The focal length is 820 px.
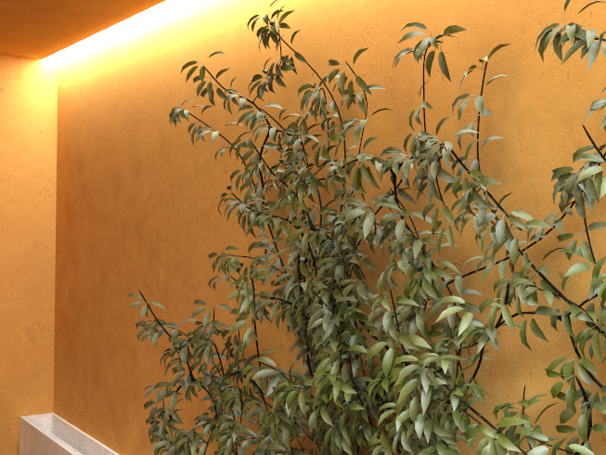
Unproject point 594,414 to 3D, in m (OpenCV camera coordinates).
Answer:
(0.81, 0.52, 2.34)

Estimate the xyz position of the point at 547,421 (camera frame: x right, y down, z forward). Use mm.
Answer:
(719, 571, 2464)

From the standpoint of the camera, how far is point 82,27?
4887 millimetres

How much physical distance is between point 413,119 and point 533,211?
0.62 m

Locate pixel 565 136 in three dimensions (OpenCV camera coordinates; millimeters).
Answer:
(757, -261, 2426)

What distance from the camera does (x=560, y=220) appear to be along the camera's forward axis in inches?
88.1

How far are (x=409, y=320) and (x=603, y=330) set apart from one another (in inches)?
27.1

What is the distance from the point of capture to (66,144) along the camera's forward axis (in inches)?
230

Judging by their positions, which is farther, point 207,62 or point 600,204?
point 207,62

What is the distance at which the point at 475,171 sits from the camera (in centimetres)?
227

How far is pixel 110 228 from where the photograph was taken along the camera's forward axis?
203 inches

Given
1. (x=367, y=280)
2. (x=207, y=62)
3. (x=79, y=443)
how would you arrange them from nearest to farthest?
1. (x=367, y=280)
2. (x=207, y=62)
3. (x=79, y=443)

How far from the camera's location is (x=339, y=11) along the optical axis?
130 inches

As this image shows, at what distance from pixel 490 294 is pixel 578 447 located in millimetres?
671

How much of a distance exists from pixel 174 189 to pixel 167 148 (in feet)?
0.82

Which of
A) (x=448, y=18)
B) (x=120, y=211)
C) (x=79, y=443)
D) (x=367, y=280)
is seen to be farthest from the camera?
(x=79, y=443)

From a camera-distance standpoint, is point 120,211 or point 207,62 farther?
point 120,211

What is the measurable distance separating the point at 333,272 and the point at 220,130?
148cm

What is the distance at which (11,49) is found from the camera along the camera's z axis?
5.57 m

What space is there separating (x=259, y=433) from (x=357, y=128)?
1091mm

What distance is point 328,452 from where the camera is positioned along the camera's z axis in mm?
3043

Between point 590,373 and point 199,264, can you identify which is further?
point 199,264

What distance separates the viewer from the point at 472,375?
97.3 inches
